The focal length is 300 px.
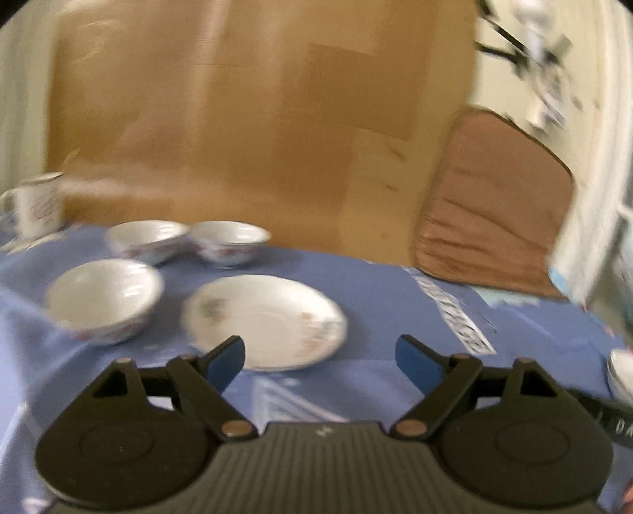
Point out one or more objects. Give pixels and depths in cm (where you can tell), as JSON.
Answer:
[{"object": "white bowl", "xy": [105, 300], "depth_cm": 18.4}, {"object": "white mug", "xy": [38, 208]}, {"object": "white floral plate", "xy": [265, 320], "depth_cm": 23.3}]

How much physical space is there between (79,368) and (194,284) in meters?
0.142

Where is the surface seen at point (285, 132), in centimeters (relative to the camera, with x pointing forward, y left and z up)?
(39.4, 5.6, 20.2)

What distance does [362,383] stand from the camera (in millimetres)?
193

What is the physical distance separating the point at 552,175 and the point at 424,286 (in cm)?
39.0

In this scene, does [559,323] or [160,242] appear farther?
[559,323]

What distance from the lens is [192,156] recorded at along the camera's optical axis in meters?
0.392

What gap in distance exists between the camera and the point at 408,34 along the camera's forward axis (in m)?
0.325

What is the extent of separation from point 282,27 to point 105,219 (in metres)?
0.401

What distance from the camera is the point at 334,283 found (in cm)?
32.9

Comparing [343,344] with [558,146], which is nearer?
[343,344]

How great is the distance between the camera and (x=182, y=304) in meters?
0.230

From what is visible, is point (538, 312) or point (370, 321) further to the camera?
point (538, 312)

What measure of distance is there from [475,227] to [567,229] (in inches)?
12.21

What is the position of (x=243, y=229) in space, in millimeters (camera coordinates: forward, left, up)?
(347, 97, 52)

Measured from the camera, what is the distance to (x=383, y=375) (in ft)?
0.665

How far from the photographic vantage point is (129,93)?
32.7 cm

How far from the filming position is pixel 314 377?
19.2 cm
